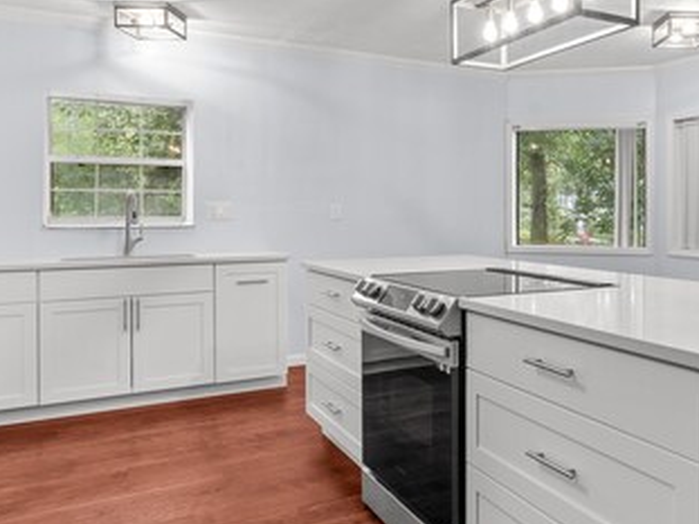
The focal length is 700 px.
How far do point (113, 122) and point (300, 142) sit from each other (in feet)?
3.84

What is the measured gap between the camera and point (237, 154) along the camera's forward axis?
195 inches

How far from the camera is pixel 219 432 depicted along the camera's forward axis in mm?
3774

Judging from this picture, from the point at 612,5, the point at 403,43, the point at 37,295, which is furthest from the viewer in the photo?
the point at 403,43

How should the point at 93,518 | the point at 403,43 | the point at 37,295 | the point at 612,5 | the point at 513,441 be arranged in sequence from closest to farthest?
1. the point at 513,441
2. the point at 93,518
3. the point at 612,5
4. the point at 37,295
5. the point at 403,43

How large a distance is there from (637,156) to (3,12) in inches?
172

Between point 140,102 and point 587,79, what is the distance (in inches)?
128

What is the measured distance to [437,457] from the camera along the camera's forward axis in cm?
216

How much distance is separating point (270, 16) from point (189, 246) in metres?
1.59

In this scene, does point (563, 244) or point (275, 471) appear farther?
point (563, 244)

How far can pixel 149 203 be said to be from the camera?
4869mm

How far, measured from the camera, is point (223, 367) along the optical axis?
4.42 m

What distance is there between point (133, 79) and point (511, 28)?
2963 millimetres

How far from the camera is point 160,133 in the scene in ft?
16.0

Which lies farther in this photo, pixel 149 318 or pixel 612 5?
pixel 149 318

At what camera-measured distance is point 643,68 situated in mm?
5037

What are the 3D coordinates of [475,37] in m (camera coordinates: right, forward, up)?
(0.76, 4.09, 1.37)

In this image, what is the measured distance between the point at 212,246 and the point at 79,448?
1632 mm

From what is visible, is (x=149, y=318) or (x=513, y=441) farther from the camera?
(x=149, y=318)

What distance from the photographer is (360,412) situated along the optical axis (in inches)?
111

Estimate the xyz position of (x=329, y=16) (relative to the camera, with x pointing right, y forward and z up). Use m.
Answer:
(-0.11, 4.22, 1.49)

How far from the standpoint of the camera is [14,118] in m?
4.52

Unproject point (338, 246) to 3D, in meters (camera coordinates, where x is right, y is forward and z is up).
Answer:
(-0.05, 5.23, 0.12)
